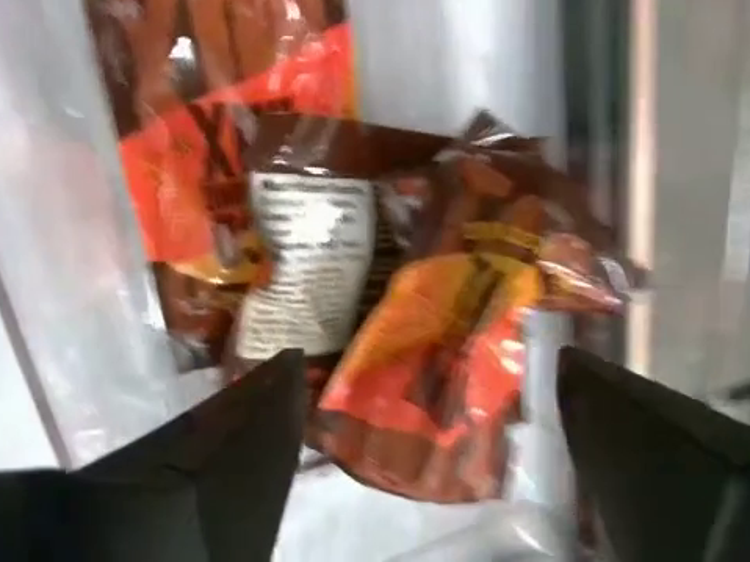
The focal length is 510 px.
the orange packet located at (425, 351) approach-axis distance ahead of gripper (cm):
3.9
